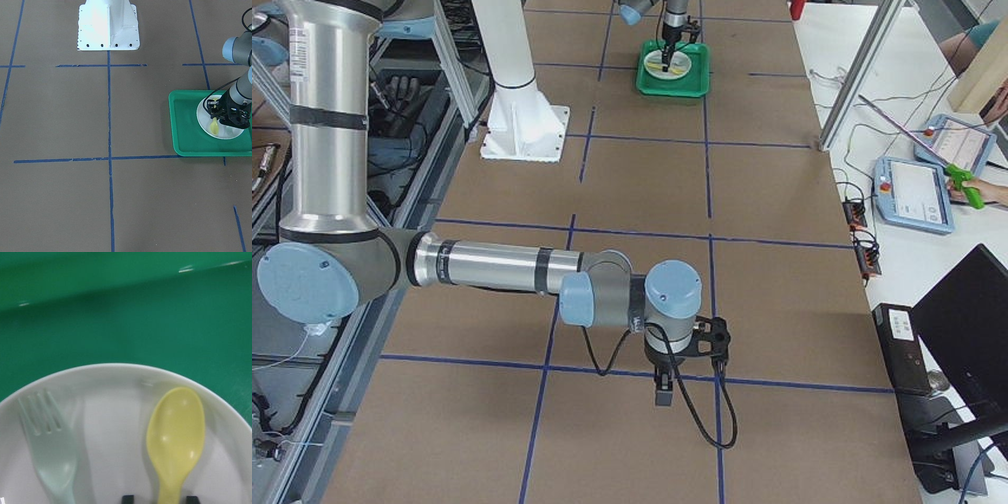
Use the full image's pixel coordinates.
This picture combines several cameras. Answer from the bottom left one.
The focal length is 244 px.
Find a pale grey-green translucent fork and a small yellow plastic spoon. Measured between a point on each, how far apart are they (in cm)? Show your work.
Pale grey-green translucent fork: pixel (49, 447), depth ≈ 14.5 cm
Small yellow plastic spoon: pixel (176, 431), depth ≈ 14.5 cm
Offset across the image ≈ 7.6 cm
Depth offset = 14.5 − 14.5 = 0.0 cm
Distance = √(offset across the image² + depth offset²) = √(7.6² + 0.0²) = 7.6 cm
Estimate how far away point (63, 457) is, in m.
0.146
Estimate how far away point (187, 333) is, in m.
0.154
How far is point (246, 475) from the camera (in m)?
0.150
